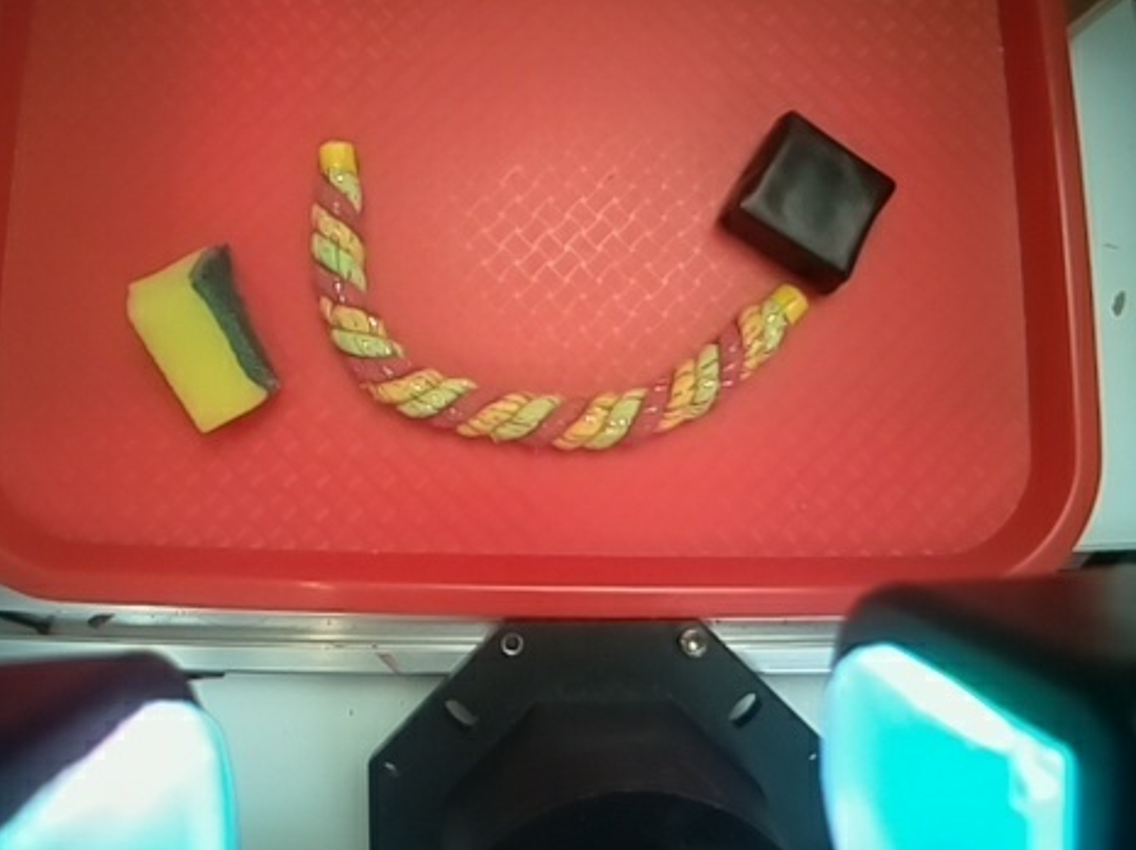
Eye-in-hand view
**Question:** If motion from the block near (807, 199)'s position to the sponge's position continued one more equal step, would it end up to the right or left of the sponge?
[A] left [B] right
**Answer:** A

**Question:** To find the sponge in the image after spotting the block near (807, 199), should I look left or right?
[A] right [B] left
**Answer:** B

